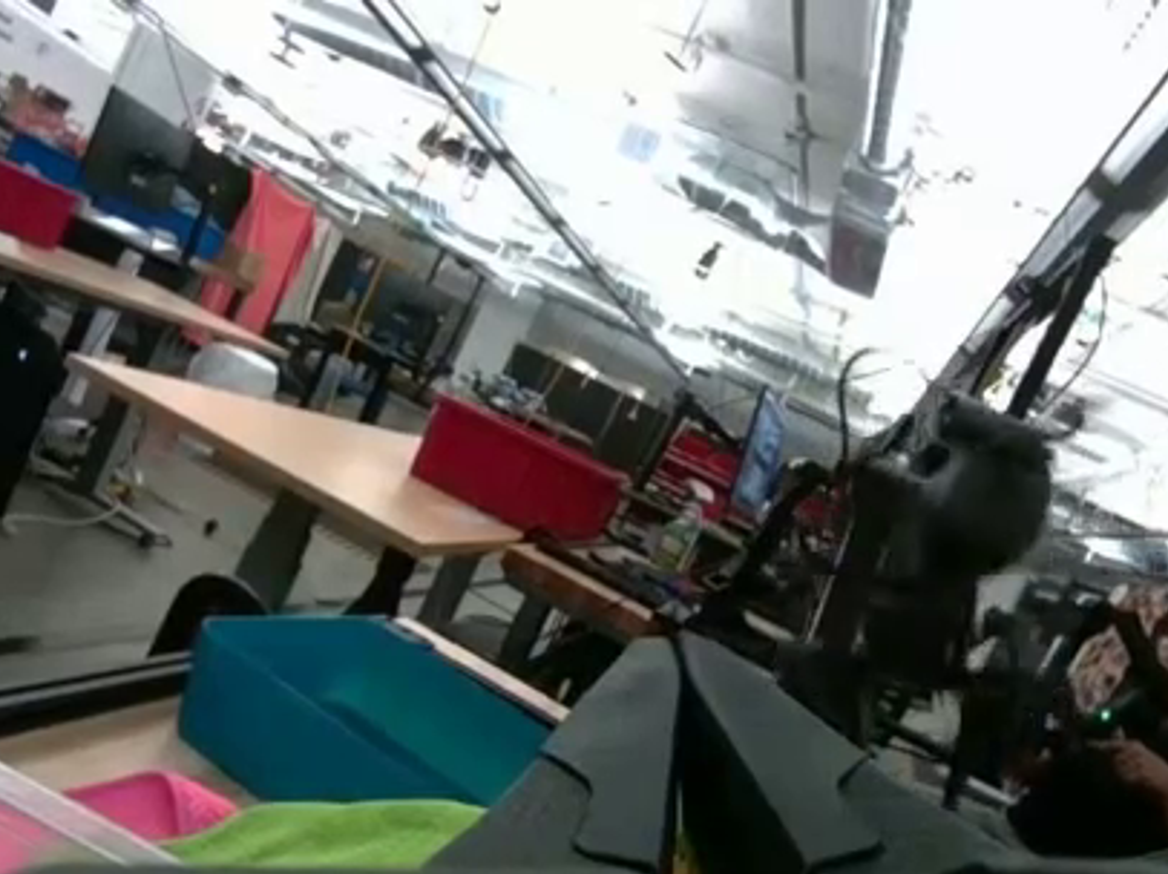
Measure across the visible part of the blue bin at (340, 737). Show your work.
Real size ≈ 23.1 cm
Opposite edges: (182, 708), (530, 713)
Apparent size = √((530 - 182)² + (713 - 708)²) = 348 px
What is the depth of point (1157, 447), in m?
4.856
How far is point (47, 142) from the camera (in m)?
3.832
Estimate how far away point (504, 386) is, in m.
5.086
